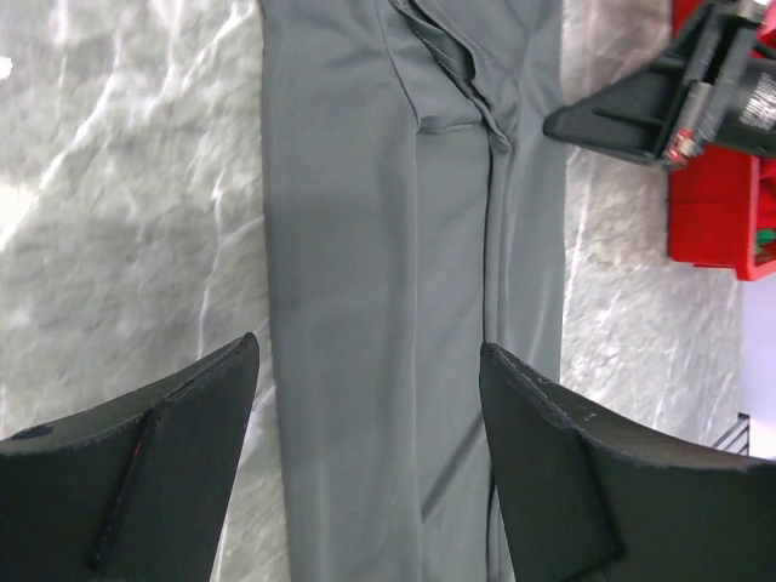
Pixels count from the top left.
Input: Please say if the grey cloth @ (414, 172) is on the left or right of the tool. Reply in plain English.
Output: The side of the gripper that the grey cloth @ (414, 172) is on is the right.
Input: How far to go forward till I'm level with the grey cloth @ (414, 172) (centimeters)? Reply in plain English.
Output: Along where the gripper points, the separation between its tips and the grey cloth @ (414, 172) is 15.6 cm.
